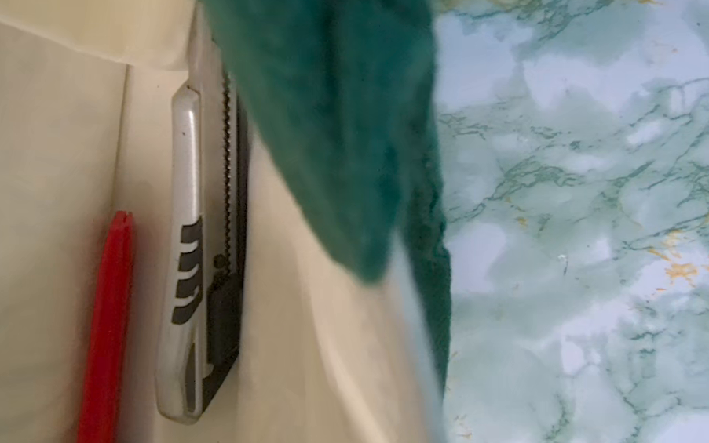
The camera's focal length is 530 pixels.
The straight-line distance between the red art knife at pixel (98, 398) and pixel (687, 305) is 0.261 meters.
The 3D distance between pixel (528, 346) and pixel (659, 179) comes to 0.092 meters.
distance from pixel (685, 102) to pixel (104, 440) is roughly 0.292 meters
